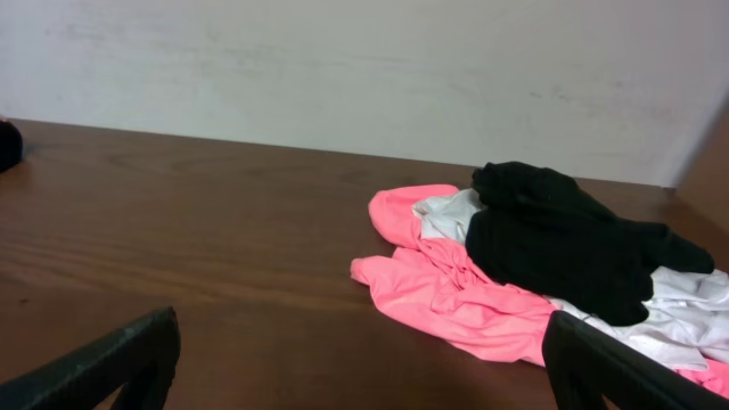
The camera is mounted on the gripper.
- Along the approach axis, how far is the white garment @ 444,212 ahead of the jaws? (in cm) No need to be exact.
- 30 cm
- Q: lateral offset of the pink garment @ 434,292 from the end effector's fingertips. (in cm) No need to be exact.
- 6 cm right
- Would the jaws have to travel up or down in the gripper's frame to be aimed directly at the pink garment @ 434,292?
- down
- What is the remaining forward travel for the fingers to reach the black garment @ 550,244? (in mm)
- 205 mm
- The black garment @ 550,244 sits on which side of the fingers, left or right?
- right
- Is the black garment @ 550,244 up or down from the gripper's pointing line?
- down
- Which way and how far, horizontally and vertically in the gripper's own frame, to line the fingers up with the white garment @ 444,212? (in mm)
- 92 mm right, then 110 mm down
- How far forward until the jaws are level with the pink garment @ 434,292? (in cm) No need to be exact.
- 19 cm
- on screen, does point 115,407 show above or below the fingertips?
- below
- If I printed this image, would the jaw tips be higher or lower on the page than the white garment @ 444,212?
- lower
